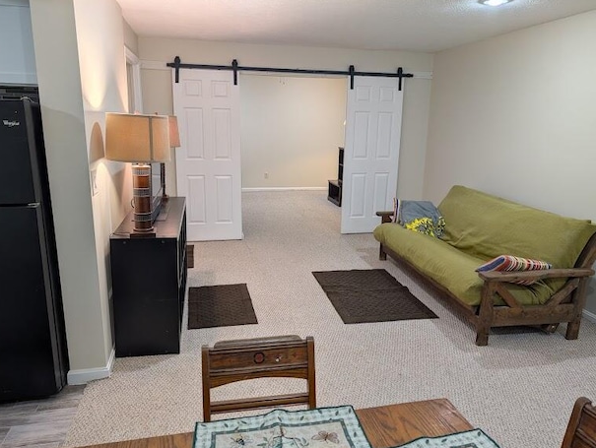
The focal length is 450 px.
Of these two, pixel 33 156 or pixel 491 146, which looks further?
pixel 491 146

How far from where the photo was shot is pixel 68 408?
237cm

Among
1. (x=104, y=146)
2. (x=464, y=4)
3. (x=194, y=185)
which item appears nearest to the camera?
(x=104, y=146)

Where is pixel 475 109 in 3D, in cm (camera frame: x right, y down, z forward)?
(195, -126, 492)

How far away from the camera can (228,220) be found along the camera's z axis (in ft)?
18.3

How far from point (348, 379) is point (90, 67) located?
2.34 m

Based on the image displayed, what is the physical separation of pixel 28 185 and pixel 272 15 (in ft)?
8.12

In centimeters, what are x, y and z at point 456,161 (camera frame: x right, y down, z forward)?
(189, -74, 532)

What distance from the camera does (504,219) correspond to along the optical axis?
382 cm

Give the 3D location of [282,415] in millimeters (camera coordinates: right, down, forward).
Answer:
(-42, 507, 1183)

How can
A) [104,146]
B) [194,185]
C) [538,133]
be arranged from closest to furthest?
[104,146] < [538,133] < [194,185]

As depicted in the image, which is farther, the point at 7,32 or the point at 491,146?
the point at 491,146

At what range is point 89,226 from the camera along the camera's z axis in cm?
246

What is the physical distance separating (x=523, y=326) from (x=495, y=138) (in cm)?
207

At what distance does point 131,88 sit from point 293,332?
336 cm

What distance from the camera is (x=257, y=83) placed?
870 cm

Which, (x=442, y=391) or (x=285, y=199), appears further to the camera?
(x=285, y=199)

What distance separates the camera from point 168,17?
13.0 feet

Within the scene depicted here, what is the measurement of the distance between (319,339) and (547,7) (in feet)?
9.77

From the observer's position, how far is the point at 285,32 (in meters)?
4.51

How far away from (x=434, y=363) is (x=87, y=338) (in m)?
2.12

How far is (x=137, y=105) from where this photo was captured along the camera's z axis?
503 centimetres

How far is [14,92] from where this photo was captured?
248cm
